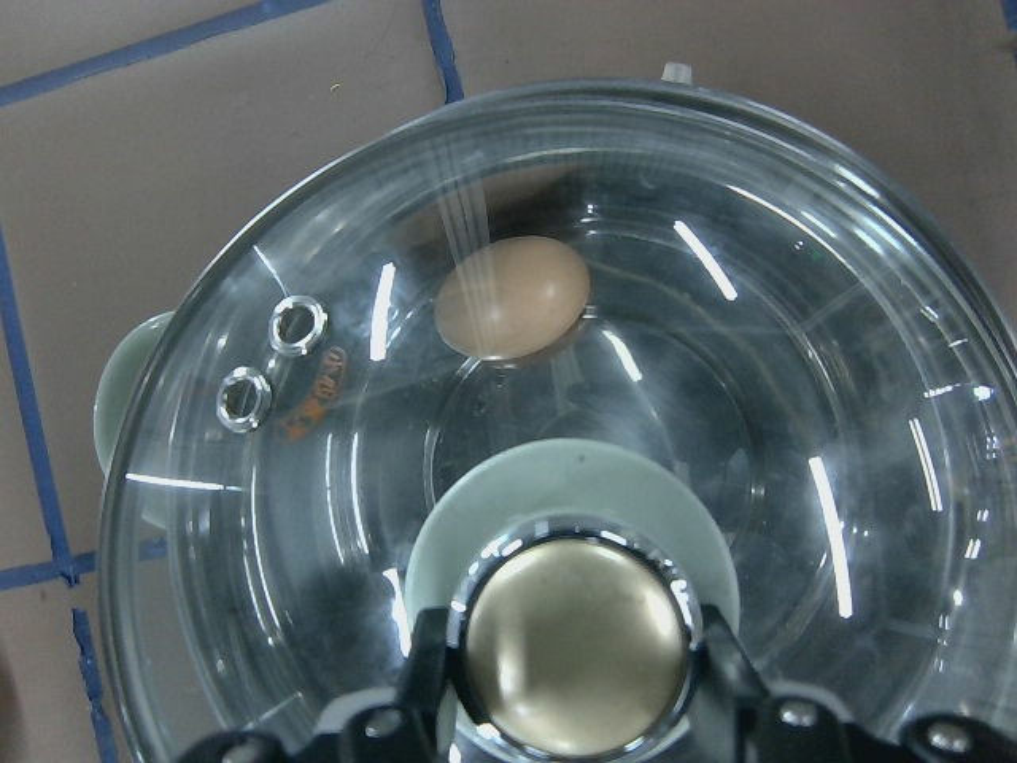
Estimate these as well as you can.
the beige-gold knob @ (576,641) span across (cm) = 4.0
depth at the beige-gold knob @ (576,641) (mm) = 136
